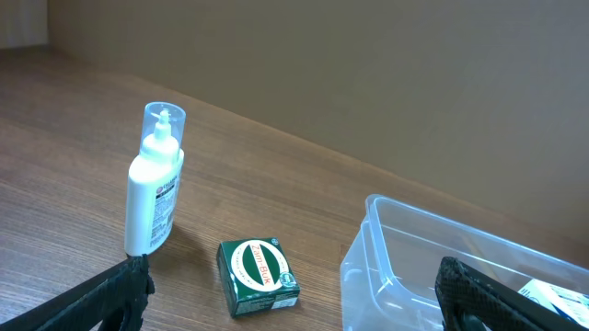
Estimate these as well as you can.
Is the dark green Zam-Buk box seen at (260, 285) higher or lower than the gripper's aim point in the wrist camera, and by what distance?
Down: 5.3 inches
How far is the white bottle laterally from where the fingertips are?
Left: 4.2 inches
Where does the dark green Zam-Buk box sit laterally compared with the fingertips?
Left: 1.1 inches
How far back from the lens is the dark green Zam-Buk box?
10.2 inches
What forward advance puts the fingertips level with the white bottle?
5.3 inches
